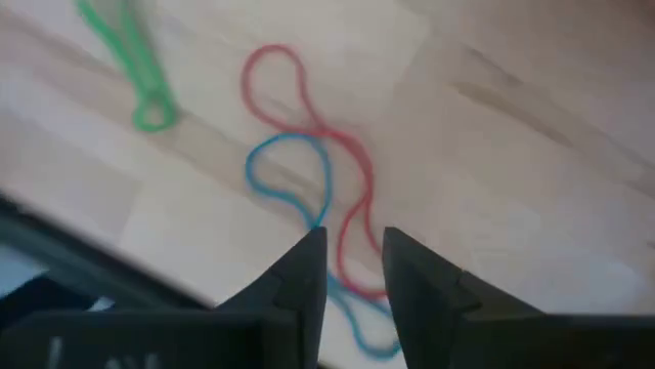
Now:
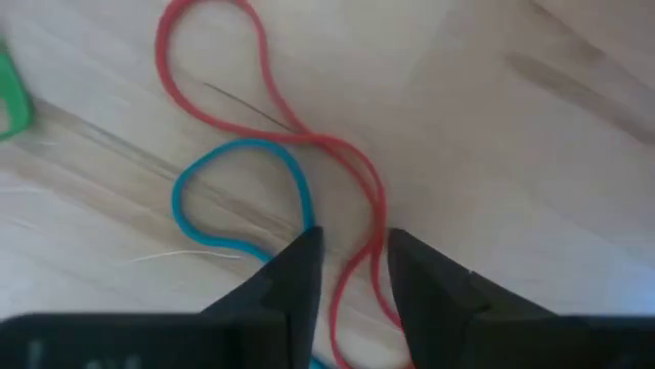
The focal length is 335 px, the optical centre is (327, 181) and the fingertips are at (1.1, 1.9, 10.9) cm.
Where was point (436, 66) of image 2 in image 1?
[408, 90]
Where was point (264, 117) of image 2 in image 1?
[301, 119]
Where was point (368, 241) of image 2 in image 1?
[363, 198]
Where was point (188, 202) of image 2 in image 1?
[255, 169]
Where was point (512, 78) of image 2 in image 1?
[460, 97]
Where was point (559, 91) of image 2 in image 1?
[495, 107]
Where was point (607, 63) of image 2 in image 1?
[526, 89]
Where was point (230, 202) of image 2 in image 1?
[280, 170]
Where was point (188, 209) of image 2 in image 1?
[255, 174]
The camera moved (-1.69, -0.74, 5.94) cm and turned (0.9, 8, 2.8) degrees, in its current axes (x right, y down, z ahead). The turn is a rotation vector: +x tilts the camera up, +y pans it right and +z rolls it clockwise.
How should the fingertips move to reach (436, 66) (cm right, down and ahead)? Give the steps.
Same point in image 1: (408, 90)
Lens distortion: small
With the camera's turn undone = (408, 90) rotated by (-0.9, -8, -2.8) degrees = (355, 95)
Parallax in x = 355 - 436 = -81 px
Pixels from centre = 355 - 327 = 28 px
Depth = (focal length × move right - pixels from centre × move ahead) / parallax = (335 × (-1.69) - 28 × 5.94) / (-81) = (-566.15 - 166.32) / (-81) = -732.47 / (-81) = 9.0 cm
Right of the camera = (x - centre x) × depth / focal length = (436 - 327) × 9.0 / 335 = 2.9 cm
Down from the camera = (y - centre y) × depth / focal length = (66 - 181) × 9.0 / 335 = -3.1 cm
From the fingertips = (right, down, depth) - fingertips = (2.9, -3.1, 9.0) - (1.1, 1.9, 10.9) = (1.8, -5.0, -1.9) cm
Between the fingers? no
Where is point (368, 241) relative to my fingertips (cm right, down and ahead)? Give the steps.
Same point in image 1: (363, 198)
Lens distortion: small
With the camera's turn undone = (363, 198) rotated by (-0.9, -8, -2.8) degrees = (317, 203)
Parallax in x = 317 - 368 = -51 px
Pixels from centre = 317 - 327 = -10 px
Depth = (focal length × move right - pixels from centre × move ahead) / parallax = (335 × (-1.69) - (-10) × 5.94) / (-51) = (-566.15 - (-59.4)) / (-51) = -506.75 / (-51) = 9.9 cm
Right of the camera = (x - centre x) × depth / focal length = (368 - 327) × 9.9 / 335 = 1.2 cm
Down from the camera = (y - centre y) × depth / focal length = (241 - 181) × 9.9 / 335 = 1.8 cm
From the fingertips = (right, down, depth) - fingertips = (1.2, 1.8, 9.9) - (1.1, 1.9, 10.9) = (0.1, -0.1, -1.0) cm
Between the fingers? yes
